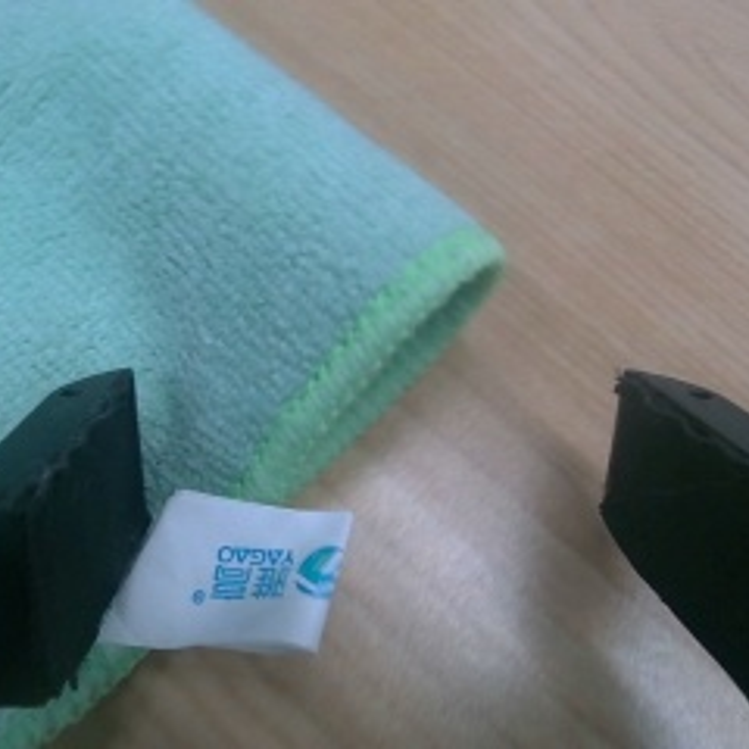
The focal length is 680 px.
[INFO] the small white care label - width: 0.023 meters.
